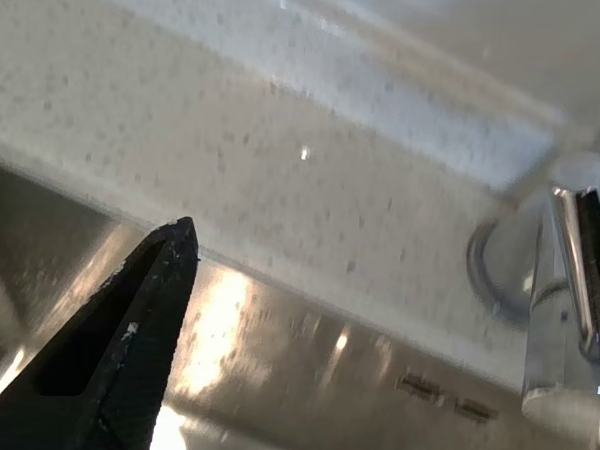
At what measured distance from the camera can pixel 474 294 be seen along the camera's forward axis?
8.01 inches

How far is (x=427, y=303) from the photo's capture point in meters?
0.20

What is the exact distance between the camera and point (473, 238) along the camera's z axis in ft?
0.71

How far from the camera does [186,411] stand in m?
0.38

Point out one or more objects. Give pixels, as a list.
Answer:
- thin lever [574, 273]

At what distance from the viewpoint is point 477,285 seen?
0.20 m
